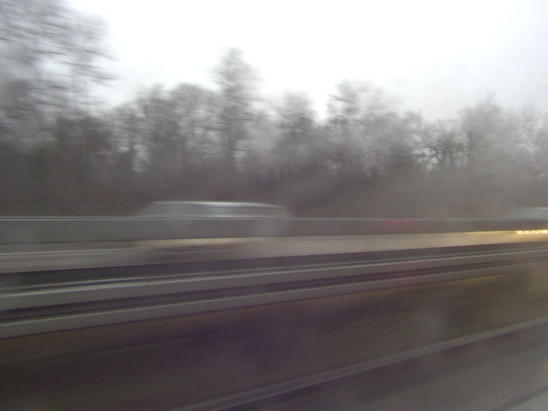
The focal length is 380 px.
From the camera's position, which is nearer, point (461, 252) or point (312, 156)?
point (461, 252)

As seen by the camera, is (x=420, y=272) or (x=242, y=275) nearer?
(x=242, y=275)

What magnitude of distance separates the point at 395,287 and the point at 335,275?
1622 millimetres

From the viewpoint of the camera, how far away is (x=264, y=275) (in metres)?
3.71

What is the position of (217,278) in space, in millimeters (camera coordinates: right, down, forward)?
(-526, 656, 3486)

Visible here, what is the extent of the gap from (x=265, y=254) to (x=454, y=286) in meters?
3.41

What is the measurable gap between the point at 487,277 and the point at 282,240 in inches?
203

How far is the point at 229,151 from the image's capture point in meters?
37.4

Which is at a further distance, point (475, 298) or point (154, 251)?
point (475, 298)

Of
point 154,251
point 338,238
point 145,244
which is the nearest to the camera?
point 145,244

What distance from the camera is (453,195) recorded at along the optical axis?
4911 centimetres

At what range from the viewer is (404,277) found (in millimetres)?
4794

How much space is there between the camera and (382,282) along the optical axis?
4.60 meters

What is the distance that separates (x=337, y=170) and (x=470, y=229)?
138 ft

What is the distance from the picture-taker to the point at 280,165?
39.6 m

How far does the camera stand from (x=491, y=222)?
6.22m

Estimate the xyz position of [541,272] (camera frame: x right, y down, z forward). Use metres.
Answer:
(5.44, 1.30, 7.78)

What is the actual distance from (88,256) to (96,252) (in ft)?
0.31

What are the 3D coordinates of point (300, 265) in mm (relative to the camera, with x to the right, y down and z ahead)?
(330, 712, 4672)

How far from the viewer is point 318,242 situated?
4535 millimetres

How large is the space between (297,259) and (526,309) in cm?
334

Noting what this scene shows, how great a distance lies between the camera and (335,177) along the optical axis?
47643mm

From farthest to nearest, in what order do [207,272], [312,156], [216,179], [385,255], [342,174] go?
[342,174], [312,156], [216,179], [385,255], [207,272]
